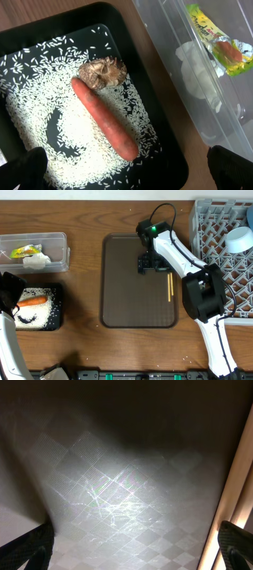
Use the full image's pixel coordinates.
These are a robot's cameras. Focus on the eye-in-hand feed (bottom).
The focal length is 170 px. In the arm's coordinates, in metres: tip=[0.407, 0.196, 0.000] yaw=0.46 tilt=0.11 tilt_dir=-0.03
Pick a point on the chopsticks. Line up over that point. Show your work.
Chopsticks: at (246, 470)
Where the gripper would land: (132, 525)
Gap right in the picture ≈ 0.057 m
Gap up in the picture ≈ 0.036 m
Picture right, in the arm's axes = (cos(yaw), sin(yaw)) = (cos(0.46), sin(0.46)) = (0.896, 0.444)
Picture up, in the arm's axes = (-sin(yaw), cos(yaw)) = (-0.444, 0.896)
Move = gap right * picture right + gap up * picture up = 0.057 * (0.896, 0.444) + 0.036 * (-0.444, 0.896) = (0.035, 0.058) m
Target = tip + move = (0.407, 0.196) + (0.035, 0.058) = (0.442, 0.254) m
Length of the move = sqrt(0.035^2 + 0.058^2) = 0.068 m
Already lined up (within 0.02 m)? 0.068 >= 0.02, so no
